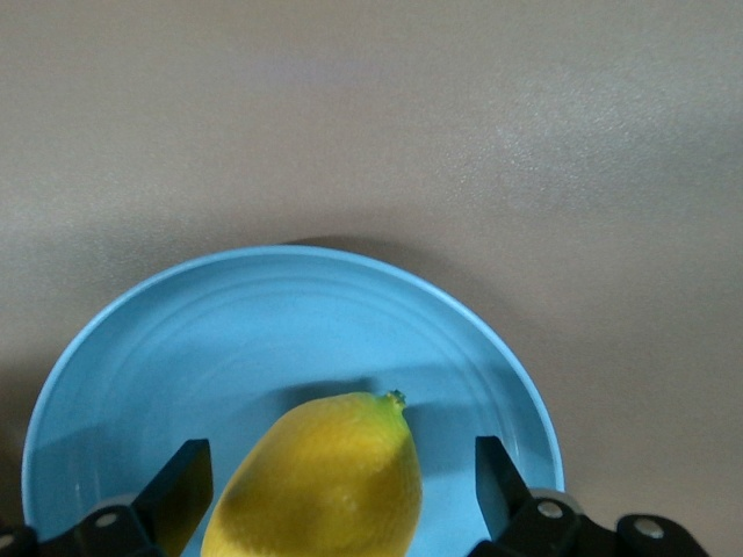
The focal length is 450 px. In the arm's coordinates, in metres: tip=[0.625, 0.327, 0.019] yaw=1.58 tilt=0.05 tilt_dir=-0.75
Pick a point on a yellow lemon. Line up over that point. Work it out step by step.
Yellow lemon: at (325, 483)
Spot straight below the gripper: (344, 443)
Error right in the image ≈ -0.003 m
Error up in the image ≈ 0.005 m, ignoring height (the point only appears below the landing spot because of the viewpoint)
Image right, in the arm's axes = (cos(yaw), sin(yaw)) = (cos(1.58), sin(1.58)) = (-0.009, 1.000)
Image up, in the arm's axes = (-sin(yaw), cos(yaw)) = (-1.000, -0.009)
Move = error right × image right + error up × image up = -0.003 × (-0.009, 1.000) + 0.005 × (-1.000, -0.009) = (-0.005, -0.003) m
Goal = tip + move = (0.625, 0.327) + (-0.005, -0.003) = (0.620, 0.324) m
Length of the move = √((-0.005)² + (-0.003)²) = 0.006 m
Lined up before moving (within 0.02 m)? 0.006 < 0.02, so yes
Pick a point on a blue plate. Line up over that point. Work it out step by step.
Blue plate: at (231, 337)
Spot straight below the gripper: (344, 443)
Error right in the image ≈ -0.045 m
Error up in the image ≈ 0.035 m
Image right, in the arm's axes = (cos(yaw), sin(yaw)) = (cos(1.58), sin(1.58)) = (-0.009, 1.000)
Image up, in the arm's axes = (-sin(yaw), cos(yaw)) = (-1.000, -0.009)
Move = error right × image right + error up × image up = -0.045 × (-0.009, 1.000) + 0.035 × (-1.000, -0.009) = (-0.035, -0.045) m
Goal = tip + move = (0.625, 0.327) + (-0.035, -0.045) = (0.590, 0.282) m
Length of the move = √((-0.035)² + (-0.045)²) = 0.057 m
Lined up before moving (within 0.02 m)? 0.057 ≥ 0.02, so no
